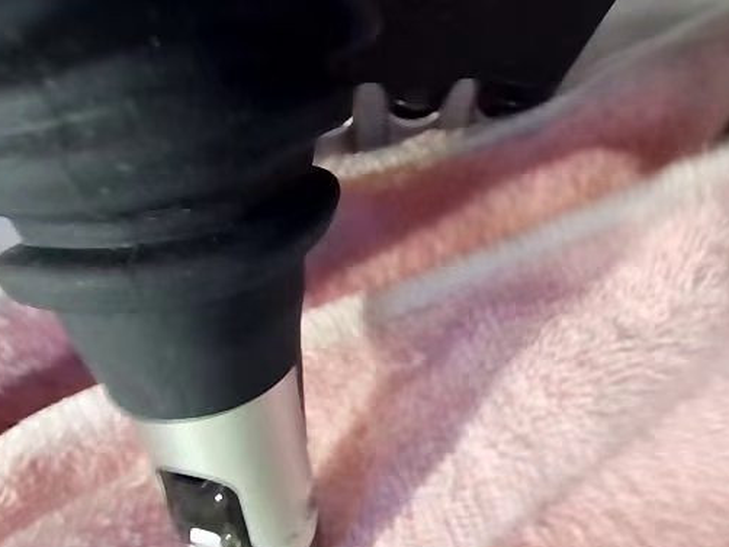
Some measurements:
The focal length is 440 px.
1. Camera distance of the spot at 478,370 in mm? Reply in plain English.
The spot at 478,370 sits about 90 mm away.
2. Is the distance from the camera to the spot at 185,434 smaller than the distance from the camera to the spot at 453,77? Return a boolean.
True
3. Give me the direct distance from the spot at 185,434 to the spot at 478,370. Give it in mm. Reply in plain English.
Approximately 57 mm.
